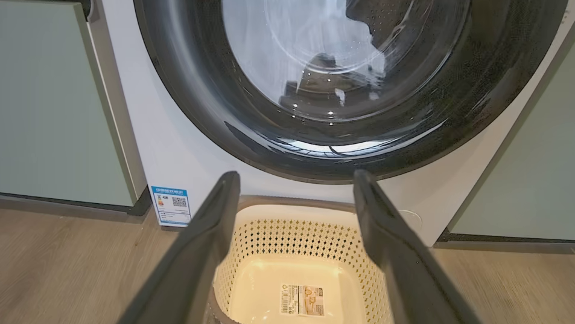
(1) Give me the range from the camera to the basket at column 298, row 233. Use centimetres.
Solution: About 60.3 cm.
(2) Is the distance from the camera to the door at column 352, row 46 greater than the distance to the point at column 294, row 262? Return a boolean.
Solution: false
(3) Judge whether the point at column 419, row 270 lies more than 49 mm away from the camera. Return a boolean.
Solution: true
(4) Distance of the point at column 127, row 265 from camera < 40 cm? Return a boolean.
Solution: false
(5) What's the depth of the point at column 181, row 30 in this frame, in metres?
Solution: The depth is 0.345 m.
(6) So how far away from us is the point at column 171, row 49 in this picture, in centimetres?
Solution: The depth is 35.1 cm.
